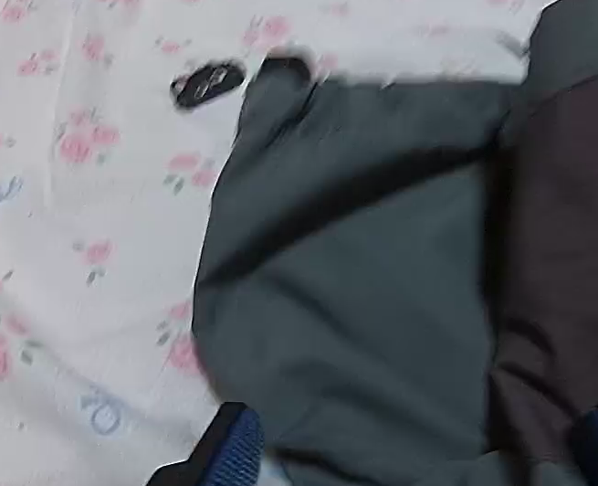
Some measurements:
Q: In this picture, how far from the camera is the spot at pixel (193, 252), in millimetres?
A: ~175 mm
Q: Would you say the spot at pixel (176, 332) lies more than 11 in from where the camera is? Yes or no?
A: no
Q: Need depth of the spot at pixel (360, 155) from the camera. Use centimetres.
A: ~14.2 cm
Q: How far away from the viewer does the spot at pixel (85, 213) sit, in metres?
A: ~0.184 m
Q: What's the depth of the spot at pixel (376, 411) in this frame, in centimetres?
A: ~12.1 cm
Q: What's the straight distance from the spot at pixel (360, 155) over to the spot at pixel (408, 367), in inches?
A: ~2.2 in
